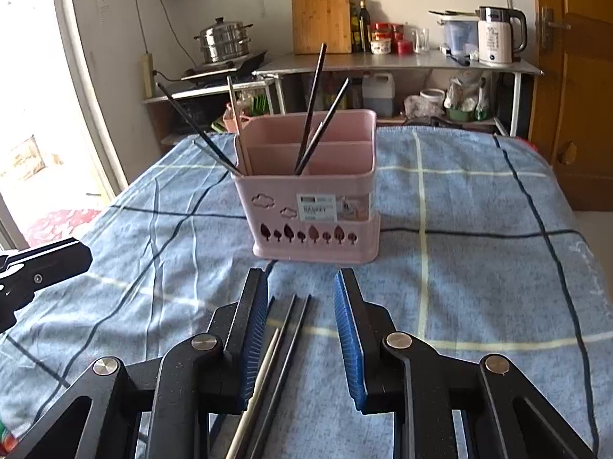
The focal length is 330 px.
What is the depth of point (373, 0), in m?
1.40
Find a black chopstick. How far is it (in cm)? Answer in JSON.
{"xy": [260, 443], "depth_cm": 19.6}
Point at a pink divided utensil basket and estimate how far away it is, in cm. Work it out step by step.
Location: (322, 215)
Edges: (238, 191), (374, 186)
Size in pixels = √((374 - 238)² + (191 - 186)²) = 136 px
Real size ≈ 14.0 cm
Distance = focal length · real size / size in pixels = 330 · 14.0 / 136 = 34.0 cm
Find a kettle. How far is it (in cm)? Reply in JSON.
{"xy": [496, 48], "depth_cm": 96.9}
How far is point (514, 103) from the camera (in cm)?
105.9
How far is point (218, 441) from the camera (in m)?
0.20
